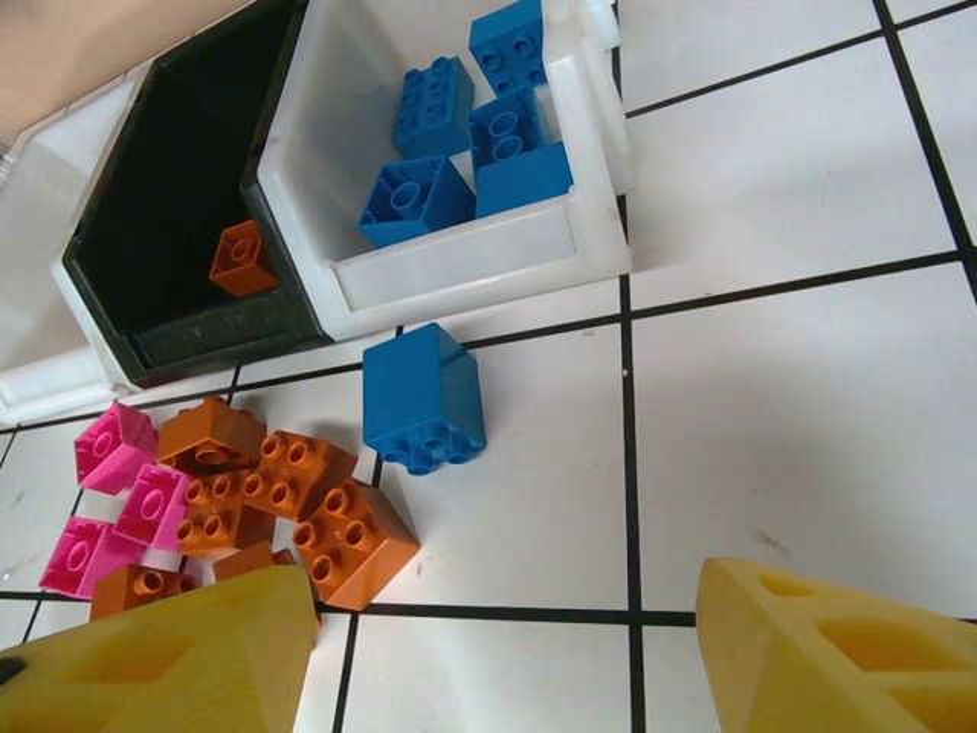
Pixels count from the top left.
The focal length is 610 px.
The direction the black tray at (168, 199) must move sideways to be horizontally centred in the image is right.
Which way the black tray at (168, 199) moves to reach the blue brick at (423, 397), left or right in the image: right.
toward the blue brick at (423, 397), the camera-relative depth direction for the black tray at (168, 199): closer
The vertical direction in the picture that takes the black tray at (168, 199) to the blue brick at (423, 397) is down.
